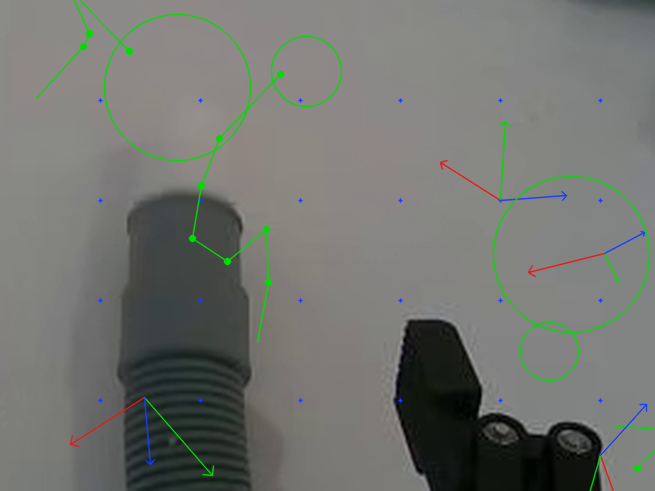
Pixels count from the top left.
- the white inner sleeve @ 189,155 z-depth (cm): 23.2
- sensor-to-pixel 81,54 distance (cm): 24.8
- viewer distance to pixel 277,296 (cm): 21.9
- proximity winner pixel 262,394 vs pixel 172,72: pixel 262,394
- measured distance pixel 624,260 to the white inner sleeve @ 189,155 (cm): 10.6
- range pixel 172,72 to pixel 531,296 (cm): 10.5
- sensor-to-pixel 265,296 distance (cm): 21.9
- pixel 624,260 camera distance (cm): 24.1
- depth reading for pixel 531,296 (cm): 23.0
